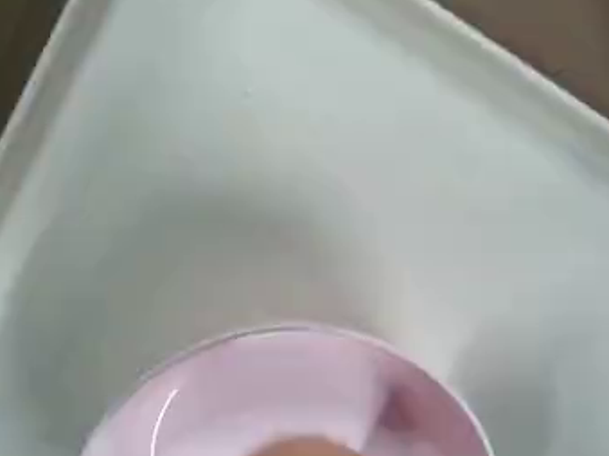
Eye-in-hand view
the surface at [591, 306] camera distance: 0.228 m.
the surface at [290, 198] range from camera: 0.216 m.
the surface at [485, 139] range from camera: 0.218 m.
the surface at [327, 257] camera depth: 0.219 m.
